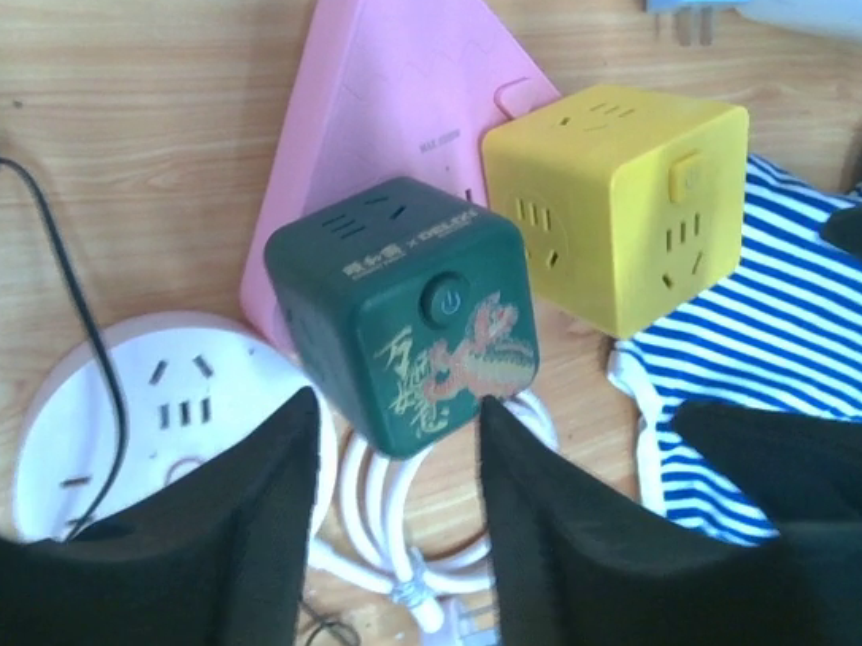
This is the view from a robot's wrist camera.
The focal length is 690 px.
If things can only be pushed leftward in the camera's view, which of the yellow cube at (616, 164) or the round white socket hub at (205, 378) should be pushed to widen the gap between them? Answer in JSON.
Answer:
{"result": "the round white socket hub"}
In a NumPy image array indexed as img[row, col] with row 0 at the top, is the row index of the yellow cube at (616, 164) smaller than that of the round white socket hub at (205, 378)? Answer in JSON.
Answer:
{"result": "yes"}
If the camera were level and pointing due south, would the round white socket hub at (205, 378) be toward the east or west? Answer in JSON.
Answer:
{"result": "east"}
